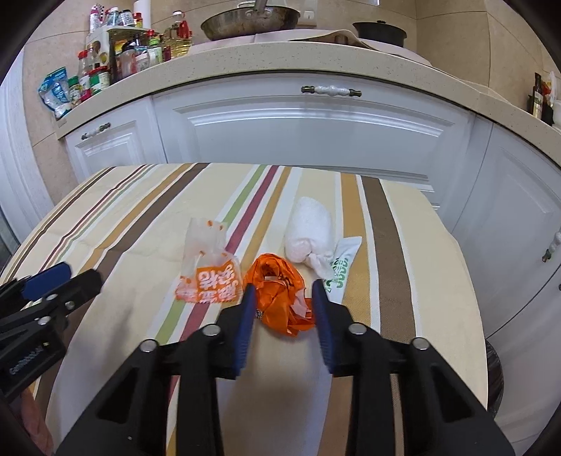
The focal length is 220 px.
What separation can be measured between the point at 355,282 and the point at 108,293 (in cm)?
23.3

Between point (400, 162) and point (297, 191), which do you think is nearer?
point (297, 191)

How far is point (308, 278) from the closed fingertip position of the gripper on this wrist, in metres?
0.046

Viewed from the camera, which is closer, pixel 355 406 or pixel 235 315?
pixel 355 406

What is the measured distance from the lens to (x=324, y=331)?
0.275 feet

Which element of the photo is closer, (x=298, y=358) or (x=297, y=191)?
(x=298, y=358)

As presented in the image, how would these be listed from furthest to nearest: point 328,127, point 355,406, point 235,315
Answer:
point 328,127
point 235,315
point 355,406

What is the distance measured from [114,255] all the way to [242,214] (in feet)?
0.534

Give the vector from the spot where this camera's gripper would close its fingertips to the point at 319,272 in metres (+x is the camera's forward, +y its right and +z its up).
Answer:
(0.027, 0.025, 0.009)

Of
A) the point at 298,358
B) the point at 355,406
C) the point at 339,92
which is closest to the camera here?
the point at 355,406

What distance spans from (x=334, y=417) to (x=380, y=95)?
509 mm

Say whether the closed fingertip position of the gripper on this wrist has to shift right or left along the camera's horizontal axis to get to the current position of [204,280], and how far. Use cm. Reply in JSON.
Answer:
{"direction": "left", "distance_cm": 6.3}

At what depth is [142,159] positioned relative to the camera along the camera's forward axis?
44.2 centimetres

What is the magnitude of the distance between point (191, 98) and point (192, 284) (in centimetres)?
40.9

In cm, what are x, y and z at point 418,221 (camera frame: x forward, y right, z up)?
(22.7, 16.5, 1.7)

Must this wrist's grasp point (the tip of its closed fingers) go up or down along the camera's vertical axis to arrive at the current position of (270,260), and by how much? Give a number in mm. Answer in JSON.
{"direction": "up", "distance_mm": 20}

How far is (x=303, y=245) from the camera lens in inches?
6.52

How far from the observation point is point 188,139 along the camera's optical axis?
433mm

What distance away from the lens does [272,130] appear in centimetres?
42.1

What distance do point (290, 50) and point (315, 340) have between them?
0.440m

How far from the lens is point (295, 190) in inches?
10.93

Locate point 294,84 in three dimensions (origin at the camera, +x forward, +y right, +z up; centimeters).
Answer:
(34.8, 2.2, 29.7)

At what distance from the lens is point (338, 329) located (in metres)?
0.080

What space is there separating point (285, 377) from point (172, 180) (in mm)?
330

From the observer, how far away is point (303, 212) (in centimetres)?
17.9

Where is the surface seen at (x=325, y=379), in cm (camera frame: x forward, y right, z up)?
(11.2, 2.6, -9.0)

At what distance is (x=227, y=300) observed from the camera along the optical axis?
6.20 inches
